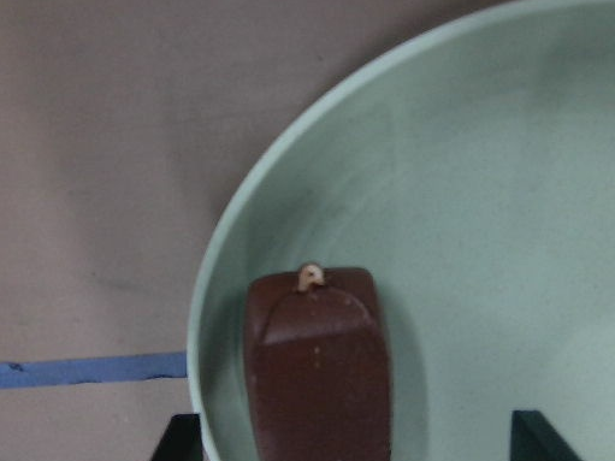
<question>Is it the case that point (x=64, y=266) lies farther from the camera than point (x=299, y=283)?</question>
<answer>Yes</answer>
<question>Not the pixel distance, the real one: how far is point (x=259, y=4) from the dark brown bun seen at (x=319, y=391) (millimeters)? No need to be exact. Leave out the unit.</question>
<answer>96</answer>
<question>In this picture, how far from the camera is the dark brown bun seen at (x=319, y=391) (millimeters)? No need to be exact. Leave out the unit.</question>
<answer>130</answer>
<question>Estimate how far from the lens point (x=259, y=4) is. Use millimeters. No need to be exact. Leave out the unit.</question>
<answer>140</answer>
